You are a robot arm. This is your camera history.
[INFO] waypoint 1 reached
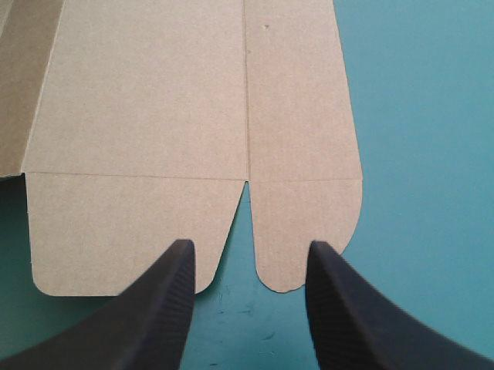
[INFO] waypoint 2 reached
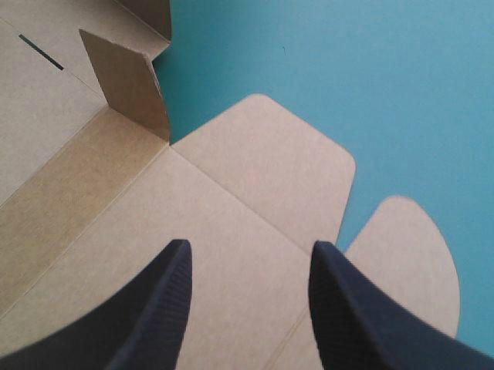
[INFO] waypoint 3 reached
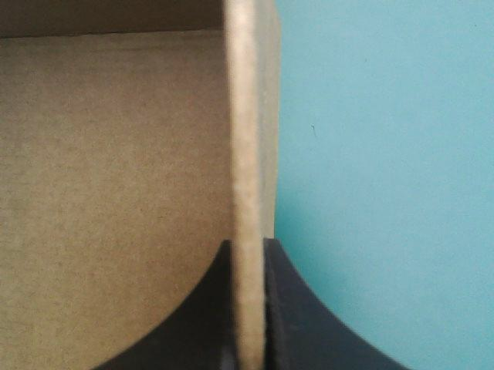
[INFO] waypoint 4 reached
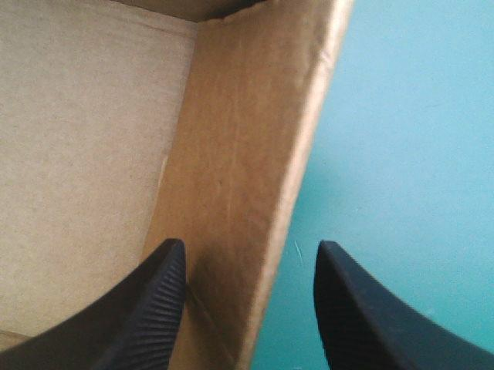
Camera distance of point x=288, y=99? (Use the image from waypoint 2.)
41.0cm
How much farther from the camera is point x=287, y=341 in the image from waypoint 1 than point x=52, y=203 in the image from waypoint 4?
10.1cm
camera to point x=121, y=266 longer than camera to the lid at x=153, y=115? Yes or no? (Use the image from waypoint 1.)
No
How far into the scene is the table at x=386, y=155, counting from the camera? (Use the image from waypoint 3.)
36.2cm
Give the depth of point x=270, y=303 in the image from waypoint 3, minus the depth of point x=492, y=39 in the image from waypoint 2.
-35.2cm
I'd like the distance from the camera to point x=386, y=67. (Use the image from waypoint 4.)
17.5cm
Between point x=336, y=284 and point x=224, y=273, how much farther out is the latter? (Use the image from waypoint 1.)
20.9cm
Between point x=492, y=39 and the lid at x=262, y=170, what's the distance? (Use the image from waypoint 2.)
30.9cm
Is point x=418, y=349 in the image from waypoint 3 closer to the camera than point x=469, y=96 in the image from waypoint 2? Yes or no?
Yes
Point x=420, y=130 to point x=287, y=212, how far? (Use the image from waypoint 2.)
16.0cm
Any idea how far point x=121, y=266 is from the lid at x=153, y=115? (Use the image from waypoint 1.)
14.3cm
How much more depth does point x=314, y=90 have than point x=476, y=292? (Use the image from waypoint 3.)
6.8cm
